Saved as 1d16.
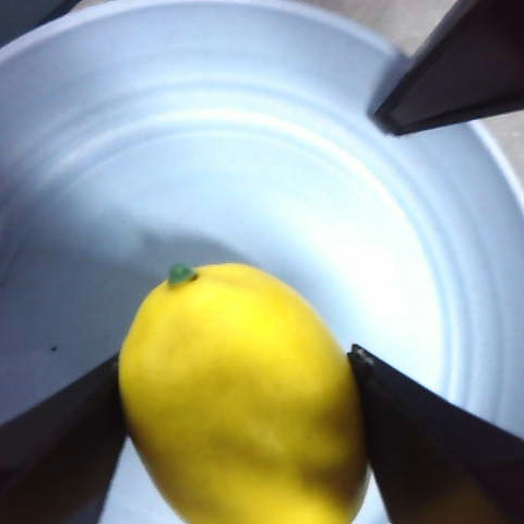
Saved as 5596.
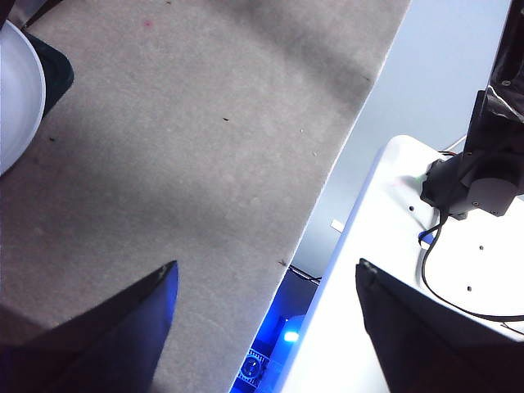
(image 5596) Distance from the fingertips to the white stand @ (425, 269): 31.8 centimetres.
